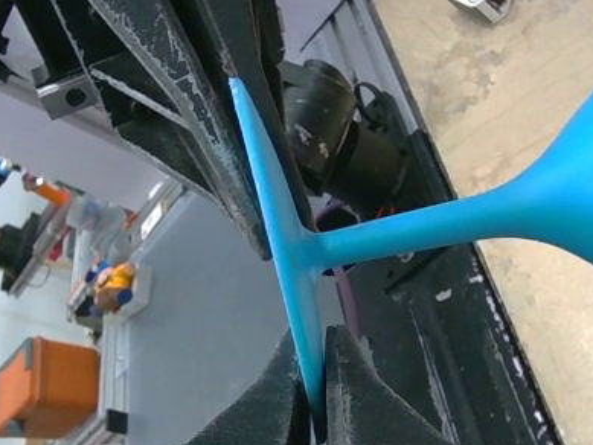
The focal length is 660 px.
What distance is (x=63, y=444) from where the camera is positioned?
1.48m

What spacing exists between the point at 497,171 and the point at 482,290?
94mm

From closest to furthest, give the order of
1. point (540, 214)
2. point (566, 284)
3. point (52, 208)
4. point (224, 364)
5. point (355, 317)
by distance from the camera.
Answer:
point (540, 214) → point (566, 284) → point (355, 317) → point (224, 364) → point (52, 208)

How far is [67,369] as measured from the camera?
4.639 feet

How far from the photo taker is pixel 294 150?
47.8 centimetres

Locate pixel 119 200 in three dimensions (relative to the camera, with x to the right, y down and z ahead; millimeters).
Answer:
(-300, -36, 1150)

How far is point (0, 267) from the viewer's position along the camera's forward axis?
1.64 m

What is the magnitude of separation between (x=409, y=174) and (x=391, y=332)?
0.452 feet

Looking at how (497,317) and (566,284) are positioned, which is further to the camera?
(497,317)

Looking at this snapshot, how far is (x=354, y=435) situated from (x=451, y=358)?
0.38 metres

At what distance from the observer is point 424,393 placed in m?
0.45

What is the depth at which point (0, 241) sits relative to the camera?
1643 mm

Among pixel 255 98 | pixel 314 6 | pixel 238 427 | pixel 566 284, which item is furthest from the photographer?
pixel 314 6

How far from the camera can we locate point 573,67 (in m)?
0.47

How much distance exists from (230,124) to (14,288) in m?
1.64

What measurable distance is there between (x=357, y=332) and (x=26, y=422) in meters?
1.09

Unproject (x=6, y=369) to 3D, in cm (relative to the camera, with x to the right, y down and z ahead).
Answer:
(-64.1, 32.7, 147.3)

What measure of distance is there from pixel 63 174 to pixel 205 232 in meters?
0.35

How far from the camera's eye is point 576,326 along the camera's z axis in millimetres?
384

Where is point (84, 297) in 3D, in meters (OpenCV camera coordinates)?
(-0.400, 0.144, 1.265)

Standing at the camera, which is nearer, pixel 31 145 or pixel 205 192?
pixel 205 192

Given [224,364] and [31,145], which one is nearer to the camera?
[224,364]

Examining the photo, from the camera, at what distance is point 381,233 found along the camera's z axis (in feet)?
0.45
